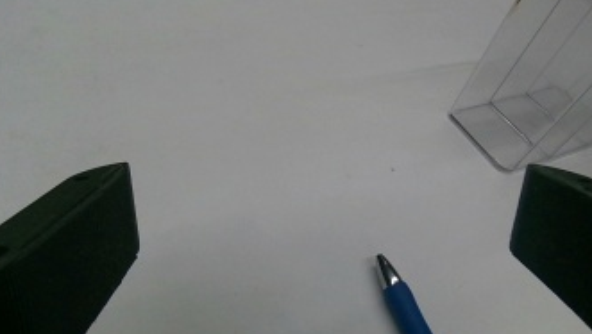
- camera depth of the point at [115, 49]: 26.1 centimetres
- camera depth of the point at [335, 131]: 24.4 centimetres
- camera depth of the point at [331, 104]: 26.0 centimetres
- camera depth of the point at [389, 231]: 20.1 centimetres
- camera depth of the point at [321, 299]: 17.2 centimetres
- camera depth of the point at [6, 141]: 19.9 centimetres
